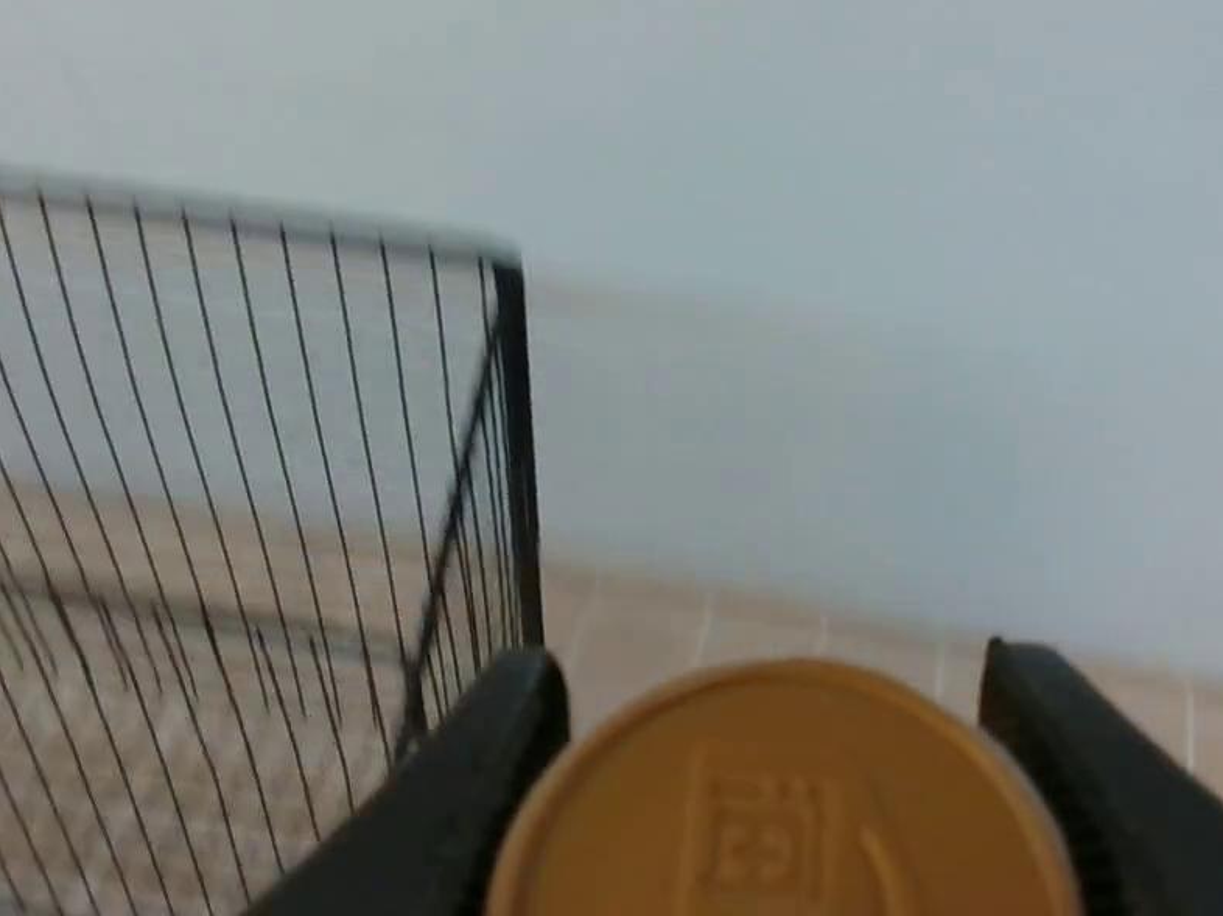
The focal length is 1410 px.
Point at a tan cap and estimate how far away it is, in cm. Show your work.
Position in the image: (783, 807)
Edges: (532, 786), (1033, 786)
Span in pixels = 1033 - 532 = 501 px
Real span: about 2.8 cm
Distance = focal length * real span / span in pixels = 1410 * 2.8 / 501 = 7.9 cm
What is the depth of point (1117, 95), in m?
0.418
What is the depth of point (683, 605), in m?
0.583
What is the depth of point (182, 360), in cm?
56.3
